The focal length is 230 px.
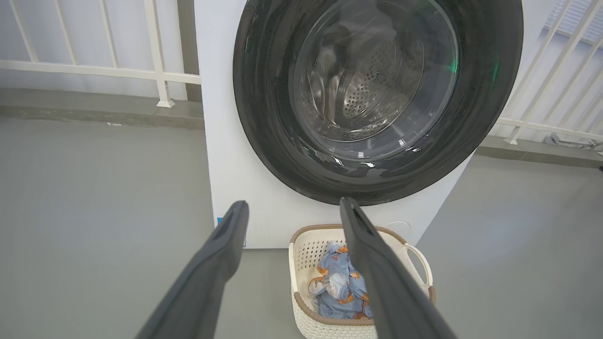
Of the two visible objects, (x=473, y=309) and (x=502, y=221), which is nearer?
(x=473, y=309)

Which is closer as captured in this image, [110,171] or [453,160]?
[453,160]

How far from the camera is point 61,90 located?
111.7 centimetres

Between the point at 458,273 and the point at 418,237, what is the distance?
0.491ft

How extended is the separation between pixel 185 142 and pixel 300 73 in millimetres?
812

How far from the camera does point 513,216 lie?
0.922 m

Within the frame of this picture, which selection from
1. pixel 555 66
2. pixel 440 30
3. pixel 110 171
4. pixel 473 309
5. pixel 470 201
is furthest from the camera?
pixel 555 66

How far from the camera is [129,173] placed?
798 mm

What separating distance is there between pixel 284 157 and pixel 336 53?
7.97 inches

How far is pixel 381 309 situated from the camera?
0.219ft

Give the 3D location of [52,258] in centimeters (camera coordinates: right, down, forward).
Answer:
(-56.9, 21.4, 51.3)

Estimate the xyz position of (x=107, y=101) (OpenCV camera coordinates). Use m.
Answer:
(-0.920, -0.312, 1.098)

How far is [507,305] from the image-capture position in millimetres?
583

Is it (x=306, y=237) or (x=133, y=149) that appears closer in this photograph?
(x=306, y=237)

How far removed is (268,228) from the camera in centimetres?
56.4

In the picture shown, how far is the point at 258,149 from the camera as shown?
41.1 centimetres

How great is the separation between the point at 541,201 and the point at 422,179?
1063 millimetres

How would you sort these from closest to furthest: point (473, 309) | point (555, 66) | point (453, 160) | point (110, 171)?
point (453, 160), point (473, 309), point (110, 171), point (555, 66)

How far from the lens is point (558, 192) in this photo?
114.0 cm

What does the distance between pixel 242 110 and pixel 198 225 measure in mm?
431

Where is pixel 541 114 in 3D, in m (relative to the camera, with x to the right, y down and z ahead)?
(1.515, -0.322, 1.372)

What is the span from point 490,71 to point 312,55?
29.9 cm

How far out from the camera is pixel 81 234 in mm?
580
